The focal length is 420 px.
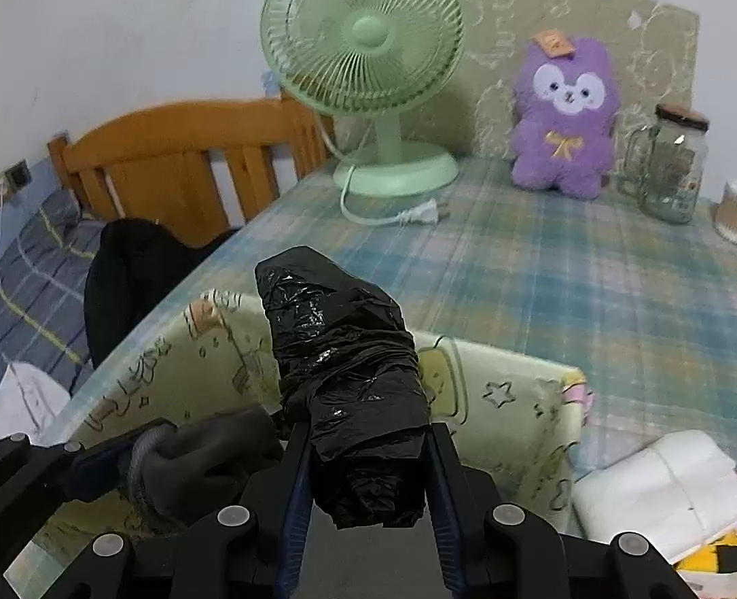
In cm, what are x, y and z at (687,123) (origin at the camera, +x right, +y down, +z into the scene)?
(35.5, -20.6, 33.8)

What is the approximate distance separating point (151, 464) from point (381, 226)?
37.2cm

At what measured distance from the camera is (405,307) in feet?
1.116

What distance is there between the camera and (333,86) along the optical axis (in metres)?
0.400

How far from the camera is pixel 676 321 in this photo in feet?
0.953

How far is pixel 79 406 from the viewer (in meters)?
0.283

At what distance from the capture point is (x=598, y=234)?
40.4 cm

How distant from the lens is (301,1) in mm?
340

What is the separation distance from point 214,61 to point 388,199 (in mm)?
465

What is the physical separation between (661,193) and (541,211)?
0.162 meters

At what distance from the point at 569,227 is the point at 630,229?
0.262ft

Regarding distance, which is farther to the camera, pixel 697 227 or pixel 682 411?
pixel 697 227

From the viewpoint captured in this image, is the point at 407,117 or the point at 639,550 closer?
the point at 639,550

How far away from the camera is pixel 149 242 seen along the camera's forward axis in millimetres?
759

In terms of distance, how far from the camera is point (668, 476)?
0.518ft

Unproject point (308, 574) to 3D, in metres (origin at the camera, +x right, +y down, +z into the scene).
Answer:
(-0.030, 0.136, 0.174)

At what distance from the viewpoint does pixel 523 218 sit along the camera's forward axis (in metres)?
0.438

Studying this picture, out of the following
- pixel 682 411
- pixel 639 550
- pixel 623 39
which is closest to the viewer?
pixel 639 550

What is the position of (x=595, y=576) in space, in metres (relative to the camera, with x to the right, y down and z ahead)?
(0.044, 0.052, 0.058)

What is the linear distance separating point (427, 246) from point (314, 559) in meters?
0.305

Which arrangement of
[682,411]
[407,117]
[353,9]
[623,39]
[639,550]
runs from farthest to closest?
[407,117], [623,39], [353,9], [682,411], [639,550]

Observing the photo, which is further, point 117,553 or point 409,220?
point 409,220
